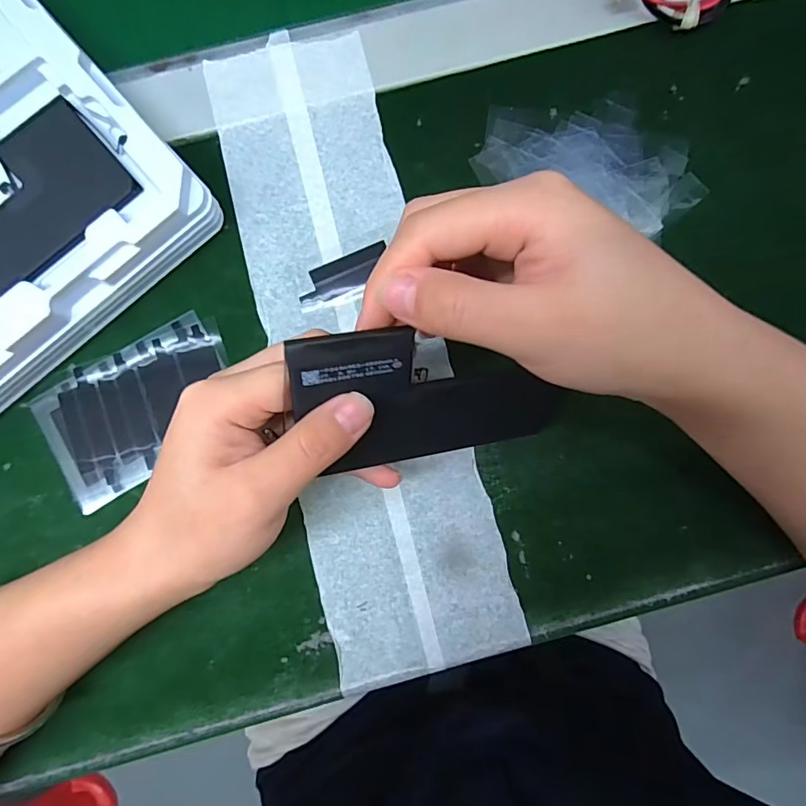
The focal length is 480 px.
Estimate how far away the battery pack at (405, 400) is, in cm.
19.3
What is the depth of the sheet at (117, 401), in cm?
24.7
